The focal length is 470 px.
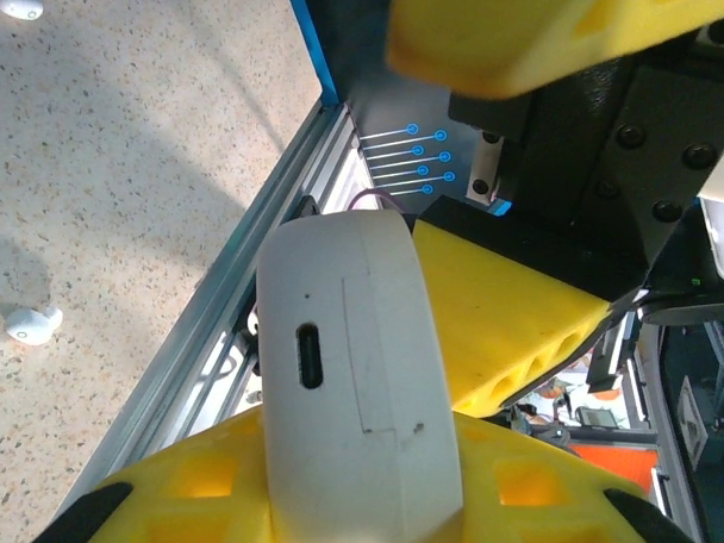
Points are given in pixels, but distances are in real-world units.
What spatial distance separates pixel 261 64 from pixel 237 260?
20.7 centimetres

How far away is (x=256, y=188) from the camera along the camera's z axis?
447 millimetres

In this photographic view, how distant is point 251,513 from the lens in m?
0.056

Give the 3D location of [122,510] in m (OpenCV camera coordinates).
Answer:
(-0.029, 0.029, 0.056)

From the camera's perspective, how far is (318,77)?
0.631 metres

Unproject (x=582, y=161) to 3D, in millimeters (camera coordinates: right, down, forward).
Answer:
(62, -31, 129)

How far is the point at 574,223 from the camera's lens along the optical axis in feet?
0.458

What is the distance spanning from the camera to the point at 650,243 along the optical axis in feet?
0.424

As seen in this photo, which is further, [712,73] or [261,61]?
[261,61]

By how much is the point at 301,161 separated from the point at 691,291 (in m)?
0.416

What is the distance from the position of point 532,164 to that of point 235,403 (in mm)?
338

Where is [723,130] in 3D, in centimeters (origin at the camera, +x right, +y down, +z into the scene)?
(7.9, -3.1, 10.0)

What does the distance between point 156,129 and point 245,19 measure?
18.5 cm

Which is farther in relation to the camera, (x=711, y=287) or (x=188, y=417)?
(x=711, y=287)

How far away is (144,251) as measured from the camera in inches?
12.40

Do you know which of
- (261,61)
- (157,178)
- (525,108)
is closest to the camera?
(525,108)

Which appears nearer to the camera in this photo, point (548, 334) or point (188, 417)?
point (548, 334)

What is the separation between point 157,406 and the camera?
1.047ft

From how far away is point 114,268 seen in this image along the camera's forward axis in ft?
0.958

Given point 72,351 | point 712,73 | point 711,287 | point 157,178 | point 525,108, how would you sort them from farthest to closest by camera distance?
1. point 711,287
2. point 157,178
3. point 72,351
4. point 525,108
5. point 712,73

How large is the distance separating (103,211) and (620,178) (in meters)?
0.284

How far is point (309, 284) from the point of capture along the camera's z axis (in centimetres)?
6.6

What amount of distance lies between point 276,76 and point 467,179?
0.353 m
